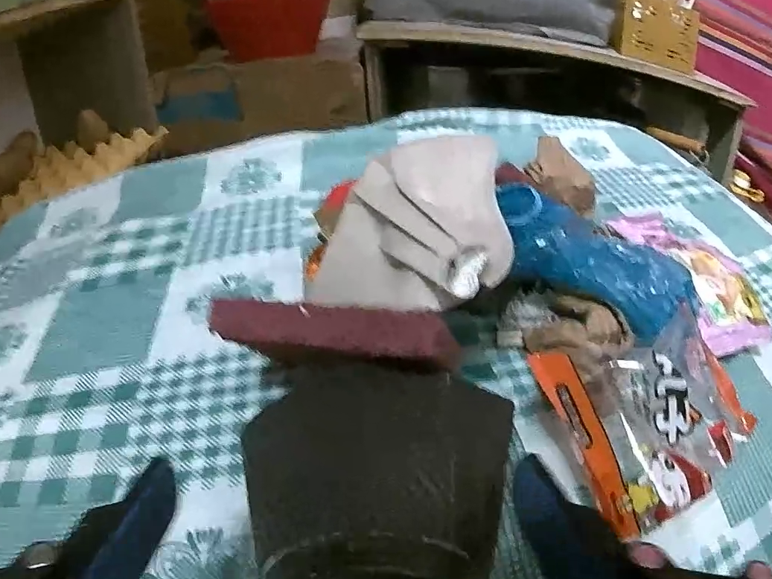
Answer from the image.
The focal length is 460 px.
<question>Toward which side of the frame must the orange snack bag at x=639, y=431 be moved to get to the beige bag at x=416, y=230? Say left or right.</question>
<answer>Left</answer>
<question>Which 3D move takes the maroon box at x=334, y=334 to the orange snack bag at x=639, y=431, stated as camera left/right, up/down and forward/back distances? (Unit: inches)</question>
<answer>Right 3.9in, down 1.2in, back 0.7in</answer>
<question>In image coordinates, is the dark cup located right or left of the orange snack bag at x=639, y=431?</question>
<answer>Left</answer>
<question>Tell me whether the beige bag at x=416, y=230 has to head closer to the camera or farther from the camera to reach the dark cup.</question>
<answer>Closer</answer>
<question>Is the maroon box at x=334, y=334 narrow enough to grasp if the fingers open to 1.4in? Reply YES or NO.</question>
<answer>YES</answer>
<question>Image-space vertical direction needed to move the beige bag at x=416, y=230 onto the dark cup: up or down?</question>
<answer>Down</answer>
